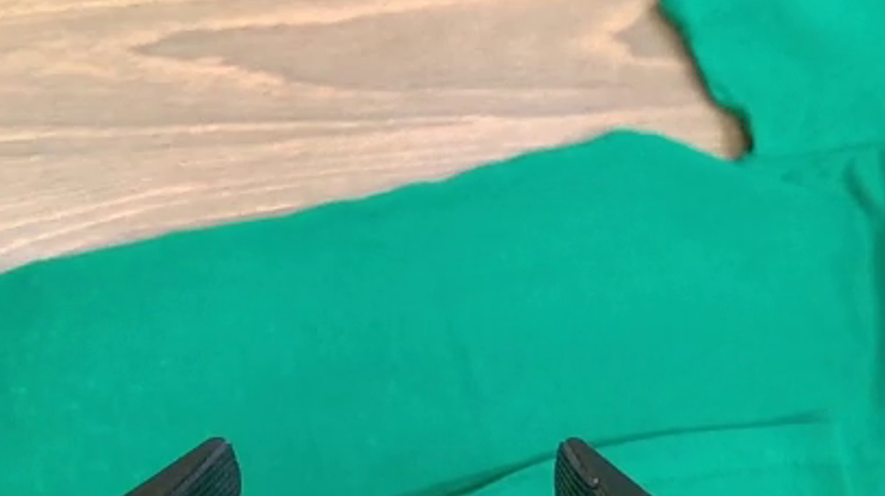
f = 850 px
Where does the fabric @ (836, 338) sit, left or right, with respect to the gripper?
right

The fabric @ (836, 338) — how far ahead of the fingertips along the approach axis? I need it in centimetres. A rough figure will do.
16 cm

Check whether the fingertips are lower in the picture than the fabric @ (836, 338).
yes

